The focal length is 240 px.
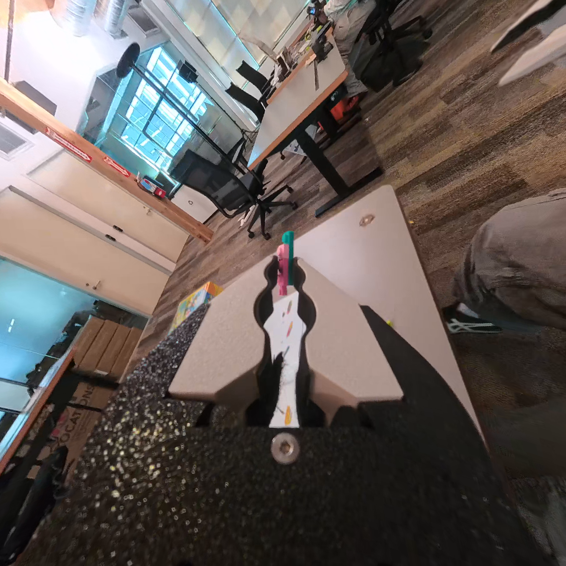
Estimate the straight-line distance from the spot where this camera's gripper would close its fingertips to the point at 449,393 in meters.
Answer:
0.108

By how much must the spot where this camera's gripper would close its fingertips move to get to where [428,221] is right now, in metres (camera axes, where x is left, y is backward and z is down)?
(-0.732, -1.046, -0.296)

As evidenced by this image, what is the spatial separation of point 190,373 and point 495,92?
2033 millimetres

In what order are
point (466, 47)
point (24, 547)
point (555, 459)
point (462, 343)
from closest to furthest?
point (555, 459)
point (462, 343)
point (24, 547)
point (466, 47)

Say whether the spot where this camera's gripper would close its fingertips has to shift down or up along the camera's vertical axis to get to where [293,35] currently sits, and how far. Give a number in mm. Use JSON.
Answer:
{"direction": "up", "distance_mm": 3420}

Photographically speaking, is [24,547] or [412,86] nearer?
[24,547]

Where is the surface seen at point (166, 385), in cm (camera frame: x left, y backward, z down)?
(3.2, -6.5, 2.8)

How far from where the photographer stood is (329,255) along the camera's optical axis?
19.74 inches

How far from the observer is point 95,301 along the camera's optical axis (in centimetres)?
357.9

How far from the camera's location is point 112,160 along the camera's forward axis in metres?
3.062

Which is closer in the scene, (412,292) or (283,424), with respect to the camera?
(412,292)

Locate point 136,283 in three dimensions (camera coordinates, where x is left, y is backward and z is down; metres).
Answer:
(2.508, -4.077, 0.008)

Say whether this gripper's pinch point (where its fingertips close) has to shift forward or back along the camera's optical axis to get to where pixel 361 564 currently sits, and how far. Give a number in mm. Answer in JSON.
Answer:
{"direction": "back", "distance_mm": 116}

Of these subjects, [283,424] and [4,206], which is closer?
[283,424]

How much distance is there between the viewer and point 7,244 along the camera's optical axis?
306.6 centimetres

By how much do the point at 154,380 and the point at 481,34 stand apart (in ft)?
9.028

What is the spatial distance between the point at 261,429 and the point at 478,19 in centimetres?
301.5

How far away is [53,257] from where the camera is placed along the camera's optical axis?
336.3 centimetres

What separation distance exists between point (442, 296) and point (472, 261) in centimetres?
55.0

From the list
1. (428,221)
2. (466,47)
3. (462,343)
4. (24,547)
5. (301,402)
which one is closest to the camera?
(301,402)

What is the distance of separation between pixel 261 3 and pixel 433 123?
230.22 inches

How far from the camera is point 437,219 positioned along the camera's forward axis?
1.168 metres

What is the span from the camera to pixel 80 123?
3.964 meters

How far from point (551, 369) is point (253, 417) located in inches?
33.55

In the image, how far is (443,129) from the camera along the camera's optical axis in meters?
1.442

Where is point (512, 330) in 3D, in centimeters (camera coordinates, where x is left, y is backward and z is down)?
(-74.0, -76.6, 15.4)

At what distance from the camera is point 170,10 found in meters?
4.961
